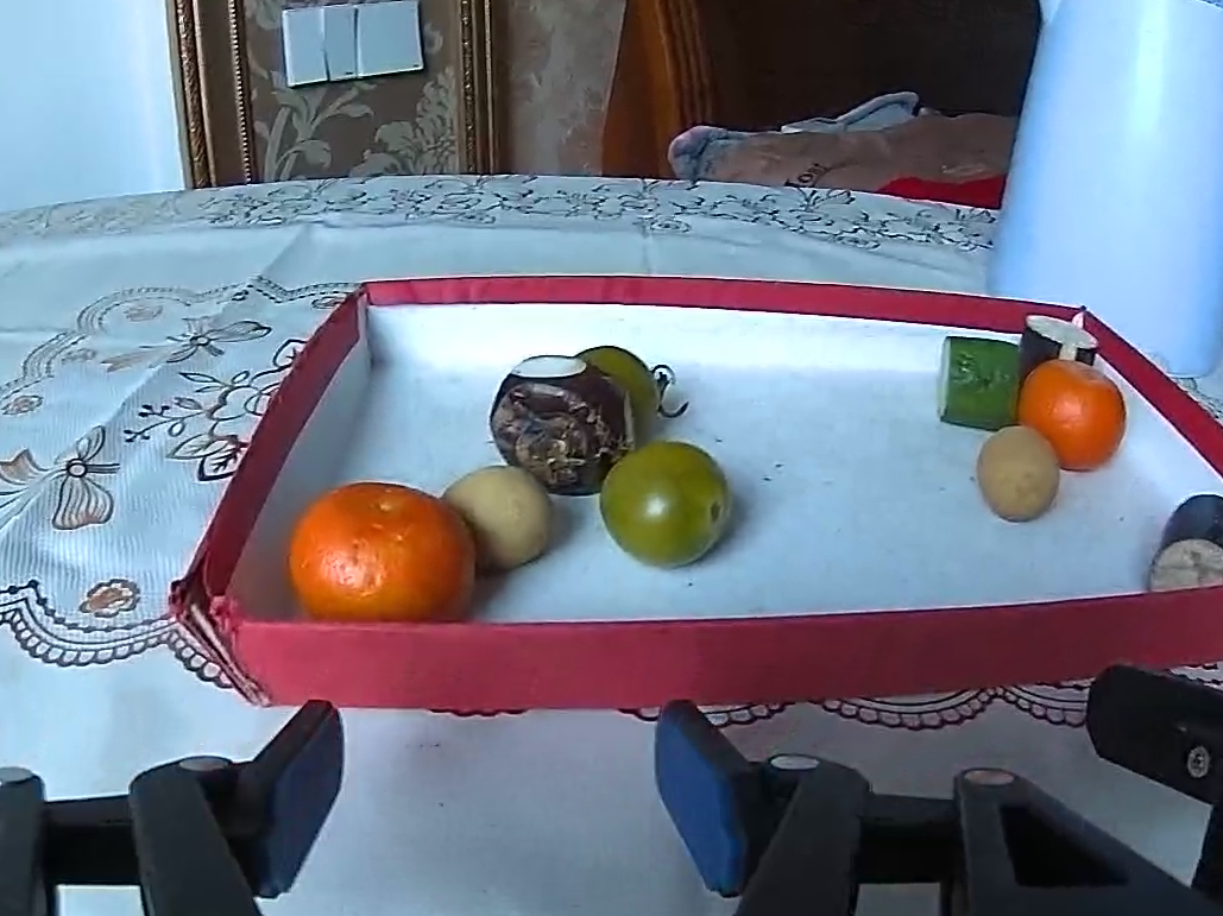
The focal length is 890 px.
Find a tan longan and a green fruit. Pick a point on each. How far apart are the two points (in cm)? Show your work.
Tan longan: pixel (502, 516), depth ≈ 23.4 cm
Green fruit: pixel (666, 504), depth ≈ 23.0 cm
Offset across the image ≈ 4.3 cm
Depth offset = 23.4 - 23.0 = 0.4 cm
Straight-line distance = sqrt(offset across the image^2 + depth offset^2) = sqrt(4.3^2 + 0.4^2) = 4.3 cm
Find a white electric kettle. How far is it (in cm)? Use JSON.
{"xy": [1153, 133], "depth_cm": 32.5}
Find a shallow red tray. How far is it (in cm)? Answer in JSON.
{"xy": [749, 650], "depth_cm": 18.7}
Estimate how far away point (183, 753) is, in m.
0.191
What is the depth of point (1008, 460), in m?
0.248
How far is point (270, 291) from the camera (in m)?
0.446
